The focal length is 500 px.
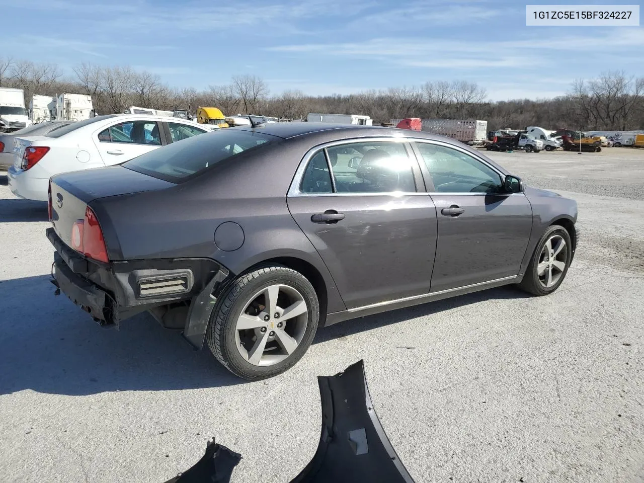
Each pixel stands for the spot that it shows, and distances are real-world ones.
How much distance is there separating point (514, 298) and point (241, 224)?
3155 millimetres

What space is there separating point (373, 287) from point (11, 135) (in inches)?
379

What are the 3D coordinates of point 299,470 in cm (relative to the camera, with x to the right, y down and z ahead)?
(-11, 110, 241)

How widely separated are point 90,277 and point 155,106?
63.7 meters

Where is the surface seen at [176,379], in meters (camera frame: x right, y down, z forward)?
(-0.93, 0.88, 3.20)

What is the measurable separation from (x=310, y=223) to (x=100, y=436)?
1.70 m

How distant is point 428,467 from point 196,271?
1.62m

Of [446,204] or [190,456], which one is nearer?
[190,456]

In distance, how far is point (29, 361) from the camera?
3.32 m

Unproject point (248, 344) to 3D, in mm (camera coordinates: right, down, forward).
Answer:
(-472, 661, 3203)

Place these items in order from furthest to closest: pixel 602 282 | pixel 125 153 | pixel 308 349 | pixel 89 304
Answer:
pixel 125 153
pixel 602 282
pixel 308 349
pixel 89 304

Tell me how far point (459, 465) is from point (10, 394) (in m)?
2.57

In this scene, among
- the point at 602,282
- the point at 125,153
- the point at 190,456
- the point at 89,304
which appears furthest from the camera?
the point at 125,153

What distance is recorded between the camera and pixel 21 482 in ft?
7.38

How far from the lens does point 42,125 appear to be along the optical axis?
10516 mm

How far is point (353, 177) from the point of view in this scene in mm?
3631

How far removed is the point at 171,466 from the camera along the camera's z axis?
2393mm

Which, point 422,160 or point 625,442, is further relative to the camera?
point 422,160

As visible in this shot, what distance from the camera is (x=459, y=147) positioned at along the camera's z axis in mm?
4262

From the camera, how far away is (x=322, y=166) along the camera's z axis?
11.5 feet

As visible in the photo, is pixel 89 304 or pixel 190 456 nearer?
pixel 190 456

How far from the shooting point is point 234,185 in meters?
3.12

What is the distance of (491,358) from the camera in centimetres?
364
